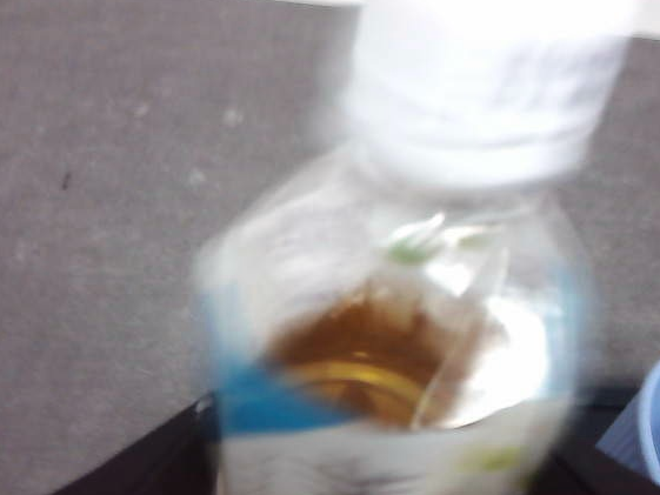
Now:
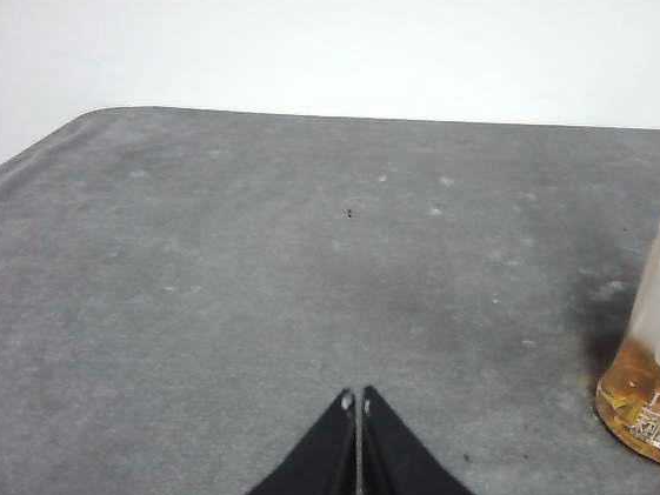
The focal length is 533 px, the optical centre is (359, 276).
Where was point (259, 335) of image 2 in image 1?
out of view
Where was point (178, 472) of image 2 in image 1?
out of view
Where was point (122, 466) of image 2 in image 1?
out of view
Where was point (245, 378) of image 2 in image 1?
out of view
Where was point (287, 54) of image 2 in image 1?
out of view
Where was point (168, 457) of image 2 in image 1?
out of view
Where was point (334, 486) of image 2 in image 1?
on the gripper
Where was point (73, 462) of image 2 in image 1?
out of view
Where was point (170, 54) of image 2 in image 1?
out of view
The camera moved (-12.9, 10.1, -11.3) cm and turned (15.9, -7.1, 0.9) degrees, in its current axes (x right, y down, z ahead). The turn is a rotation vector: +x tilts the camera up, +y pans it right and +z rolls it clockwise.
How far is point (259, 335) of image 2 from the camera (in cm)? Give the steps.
Same point in image 1: out of view, so can't triangulate
Depth by eye ≈ 33.1 cm
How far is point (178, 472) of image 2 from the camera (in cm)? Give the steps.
Same point in image 1: out of view, so can't triangulate
Depth by eye ≈ 24.9 cm
